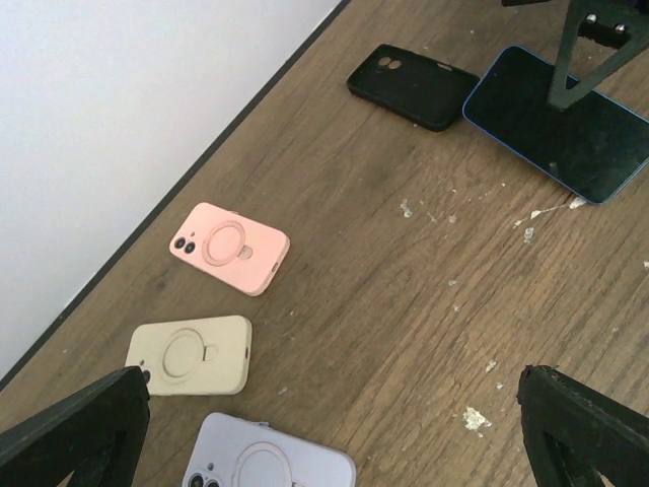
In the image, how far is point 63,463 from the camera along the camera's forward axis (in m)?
0.066

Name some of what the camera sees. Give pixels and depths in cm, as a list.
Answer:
- beige case [191, 355]: 40.5 cm
- purple case [269, 467]: 33.0 cm

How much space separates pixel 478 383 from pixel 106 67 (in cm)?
49.5

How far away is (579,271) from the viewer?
316mm

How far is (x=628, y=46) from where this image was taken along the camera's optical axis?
0.287m

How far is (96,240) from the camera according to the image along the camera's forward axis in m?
0.534

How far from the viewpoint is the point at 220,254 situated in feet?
1.470

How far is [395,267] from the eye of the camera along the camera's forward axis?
1.233 ft

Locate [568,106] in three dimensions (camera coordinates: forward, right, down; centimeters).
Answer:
(31.8, 19.4, -11.4)

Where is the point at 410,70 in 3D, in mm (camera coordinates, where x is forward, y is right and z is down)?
(468, 97, -209)

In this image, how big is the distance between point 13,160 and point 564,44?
539mm

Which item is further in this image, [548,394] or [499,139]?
[499,139]

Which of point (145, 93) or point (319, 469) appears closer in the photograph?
point (319, 469)

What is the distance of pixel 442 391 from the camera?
0.317 metres

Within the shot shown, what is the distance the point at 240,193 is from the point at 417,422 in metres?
0.327

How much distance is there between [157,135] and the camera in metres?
0.520

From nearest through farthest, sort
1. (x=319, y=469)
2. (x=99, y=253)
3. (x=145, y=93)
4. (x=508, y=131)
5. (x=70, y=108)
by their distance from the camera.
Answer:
(x=319, y=469)
(x=508, y=131)
(x=70, y=108)
(x=145, y=93)
(x=99, y=253)

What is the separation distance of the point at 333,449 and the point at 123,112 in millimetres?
441
